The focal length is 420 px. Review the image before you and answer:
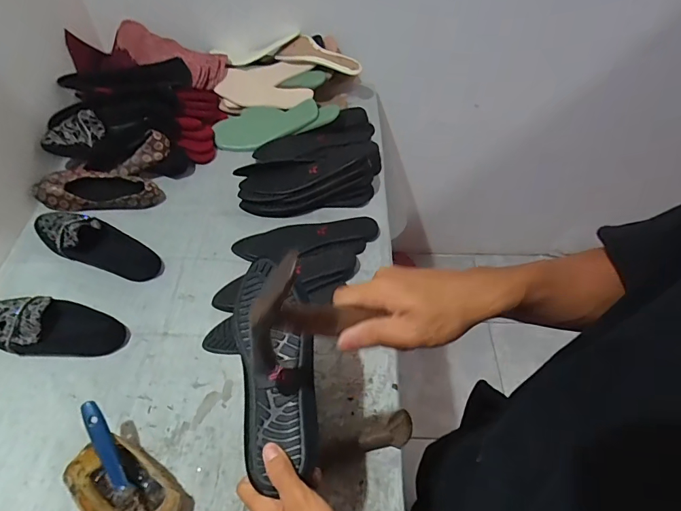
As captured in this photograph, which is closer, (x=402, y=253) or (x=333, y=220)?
(x=333, y=220)

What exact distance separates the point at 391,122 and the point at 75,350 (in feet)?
3.07

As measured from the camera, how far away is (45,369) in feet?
2.05

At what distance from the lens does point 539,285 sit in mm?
349

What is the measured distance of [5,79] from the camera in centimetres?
81.3

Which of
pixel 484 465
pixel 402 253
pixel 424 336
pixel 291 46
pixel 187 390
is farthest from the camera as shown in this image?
pixel 402 253

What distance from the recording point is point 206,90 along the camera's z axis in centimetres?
95.5

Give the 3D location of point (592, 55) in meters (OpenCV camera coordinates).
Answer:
(0.470, -0.372, 0.788)

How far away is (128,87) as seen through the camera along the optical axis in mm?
809

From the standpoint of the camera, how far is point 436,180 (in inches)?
47.08

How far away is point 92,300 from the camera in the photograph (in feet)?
2.27

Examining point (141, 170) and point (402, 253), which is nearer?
point (141, 170)

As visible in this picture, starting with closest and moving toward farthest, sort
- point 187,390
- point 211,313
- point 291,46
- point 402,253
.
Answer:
point 187,390
point 211,313
point 291,46
point 402,253

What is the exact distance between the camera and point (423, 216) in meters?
1.36

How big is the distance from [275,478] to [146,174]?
0.69 meters

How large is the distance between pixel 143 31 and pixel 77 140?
32.3 centimetres

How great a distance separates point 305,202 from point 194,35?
0.54m

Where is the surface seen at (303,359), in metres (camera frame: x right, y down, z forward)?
(-0.038, 0.106, 0.430)

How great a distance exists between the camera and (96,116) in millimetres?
803

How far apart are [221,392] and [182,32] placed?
844 millimetres

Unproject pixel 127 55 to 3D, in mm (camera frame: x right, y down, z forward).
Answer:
(-480, -451, 955)

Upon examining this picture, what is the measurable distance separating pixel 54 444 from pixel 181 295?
259 millimetres

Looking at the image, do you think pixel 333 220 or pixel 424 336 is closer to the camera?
pixel 424 336
